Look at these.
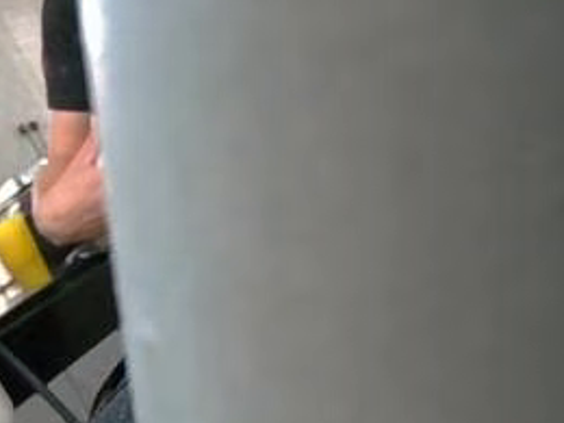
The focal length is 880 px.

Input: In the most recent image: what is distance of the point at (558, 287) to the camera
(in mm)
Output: about 45 millimetres
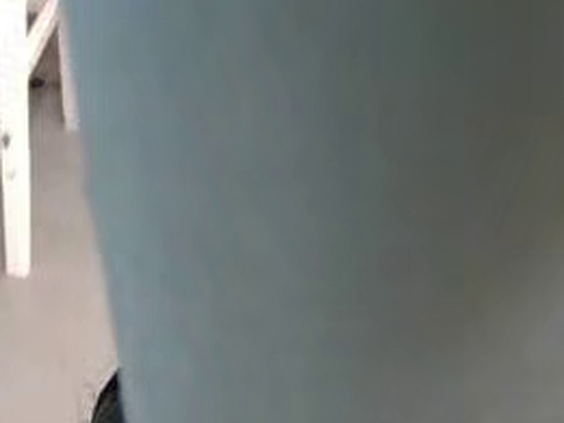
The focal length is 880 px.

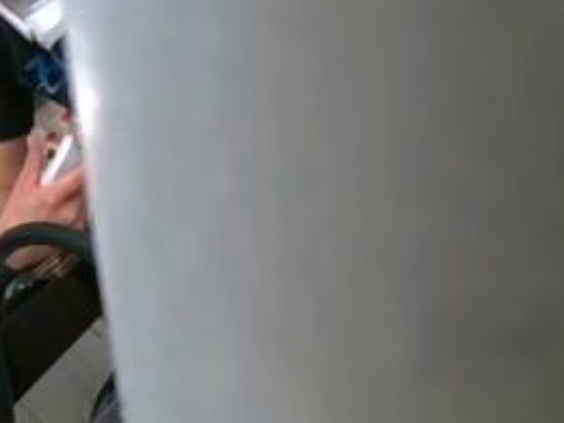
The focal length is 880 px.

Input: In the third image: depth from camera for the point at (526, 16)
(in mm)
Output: about 40 millimetres
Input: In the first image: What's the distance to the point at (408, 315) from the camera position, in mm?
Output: about 48 millimetres
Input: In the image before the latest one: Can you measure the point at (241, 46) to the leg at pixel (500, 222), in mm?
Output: about 16 millimetres
